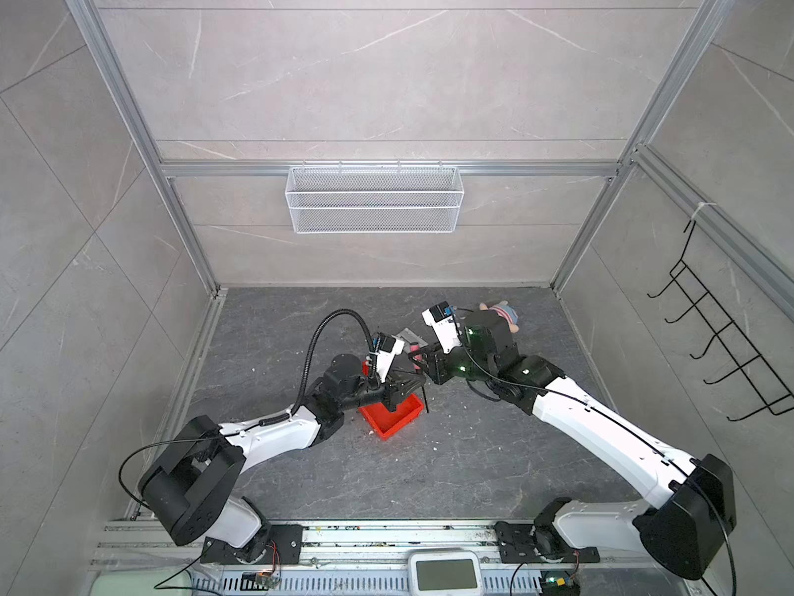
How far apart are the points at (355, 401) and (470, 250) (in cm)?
70.0
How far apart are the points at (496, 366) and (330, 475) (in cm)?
49.0
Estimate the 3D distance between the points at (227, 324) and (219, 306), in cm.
11.3
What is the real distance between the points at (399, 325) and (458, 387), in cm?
26.4
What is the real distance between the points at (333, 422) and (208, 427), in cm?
23.1
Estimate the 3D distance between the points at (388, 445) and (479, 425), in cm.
24.1
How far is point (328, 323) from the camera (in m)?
0.633
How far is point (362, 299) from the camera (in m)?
1.205
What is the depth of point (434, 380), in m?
0.678
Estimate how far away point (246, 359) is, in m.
1.042
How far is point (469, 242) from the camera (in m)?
1.145
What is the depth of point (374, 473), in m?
0.847
